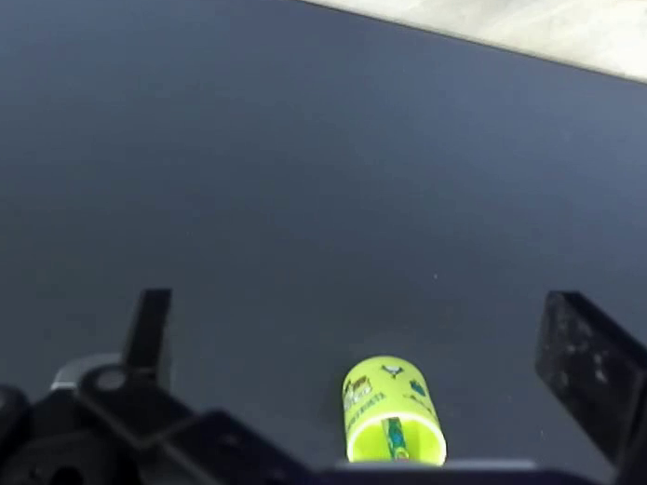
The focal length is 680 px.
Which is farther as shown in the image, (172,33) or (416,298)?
(416,298)

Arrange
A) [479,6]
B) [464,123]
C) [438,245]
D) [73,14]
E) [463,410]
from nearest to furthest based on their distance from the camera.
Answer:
[73,14] → [464,123] → [438,245] → [463,410] → [479,6]

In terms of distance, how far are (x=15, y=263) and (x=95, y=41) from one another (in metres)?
0.237

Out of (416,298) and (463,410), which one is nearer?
(416,298)

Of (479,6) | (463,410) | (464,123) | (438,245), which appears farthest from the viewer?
(479,6)

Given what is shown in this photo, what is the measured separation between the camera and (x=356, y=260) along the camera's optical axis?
25.82 inches

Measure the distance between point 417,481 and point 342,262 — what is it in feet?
1.836

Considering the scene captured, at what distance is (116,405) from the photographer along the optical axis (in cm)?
10.6

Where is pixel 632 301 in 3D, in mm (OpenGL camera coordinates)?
(285, -55, -684)

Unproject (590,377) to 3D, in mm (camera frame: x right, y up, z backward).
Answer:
(53, -27, -147)

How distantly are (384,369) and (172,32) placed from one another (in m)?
0.372

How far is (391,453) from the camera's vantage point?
2.147ft

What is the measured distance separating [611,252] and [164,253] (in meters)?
0.413

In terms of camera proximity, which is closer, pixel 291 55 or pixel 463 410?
pixel 291 55

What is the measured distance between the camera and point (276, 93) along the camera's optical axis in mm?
591

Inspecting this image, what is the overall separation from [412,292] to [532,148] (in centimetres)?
16.9

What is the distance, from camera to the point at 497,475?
0.100 meters

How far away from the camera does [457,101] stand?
601mm

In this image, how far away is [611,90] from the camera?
0.604 m

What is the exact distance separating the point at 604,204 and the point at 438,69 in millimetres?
196

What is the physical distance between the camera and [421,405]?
2.095 ft

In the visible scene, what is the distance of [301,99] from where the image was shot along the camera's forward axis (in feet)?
1.948

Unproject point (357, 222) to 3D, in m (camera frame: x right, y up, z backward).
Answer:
(0.030, 0.018, -0.641)
